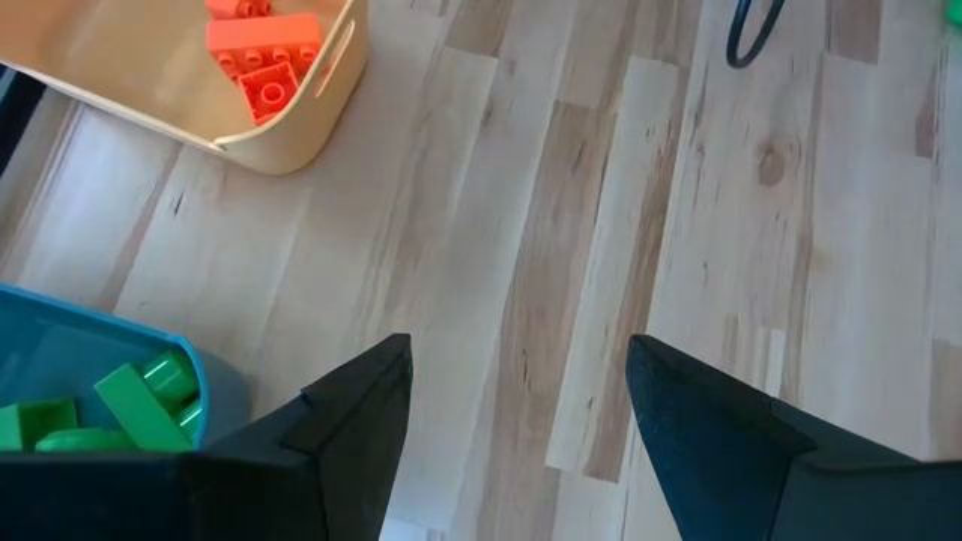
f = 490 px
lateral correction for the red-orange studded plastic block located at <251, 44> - 150 millimetres to the left
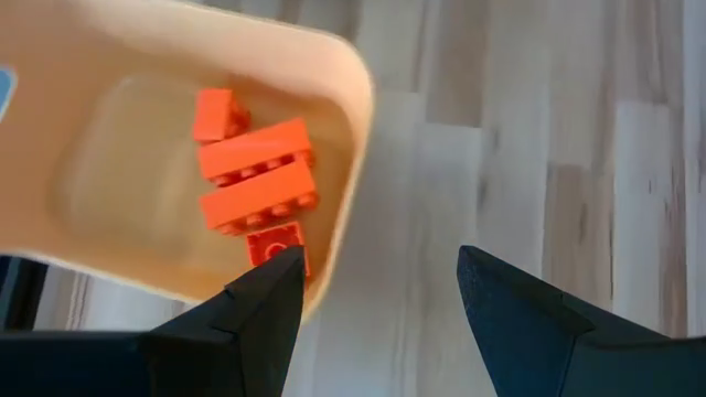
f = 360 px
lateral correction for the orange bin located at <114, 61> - 169 millimetres to the left
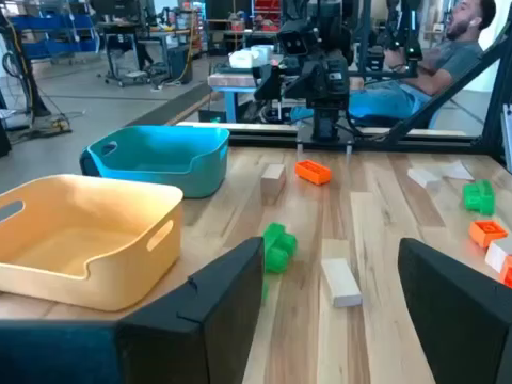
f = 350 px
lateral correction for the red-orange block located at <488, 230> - 222 millimetres to the right
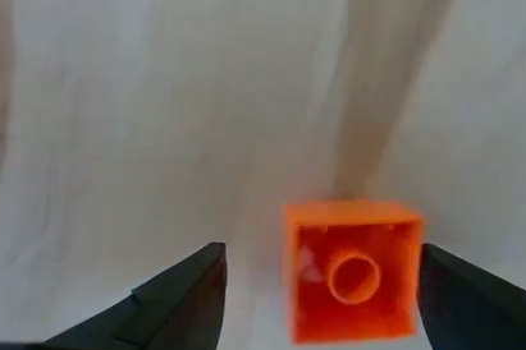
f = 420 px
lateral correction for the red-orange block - 6 millimetres to the right
